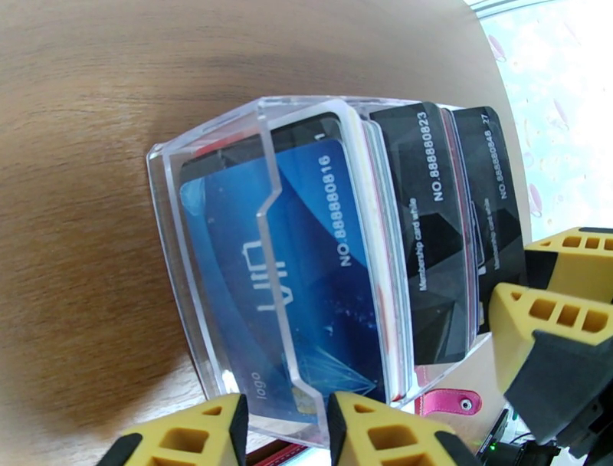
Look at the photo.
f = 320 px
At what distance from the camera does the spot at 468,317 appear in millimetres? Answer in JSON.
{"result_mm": 90}
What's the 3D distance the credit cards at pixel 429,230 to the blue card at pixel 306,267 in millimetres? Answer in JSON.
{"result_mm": 36}
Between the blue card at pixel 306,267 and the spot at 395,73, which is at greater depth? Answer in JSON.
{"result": "spot at 395,73"}
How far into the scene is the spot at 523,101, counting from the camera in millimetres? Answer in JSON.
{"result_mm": 444}
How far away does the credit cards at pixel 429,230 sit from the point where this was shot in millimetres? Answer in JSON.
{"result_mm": 83}
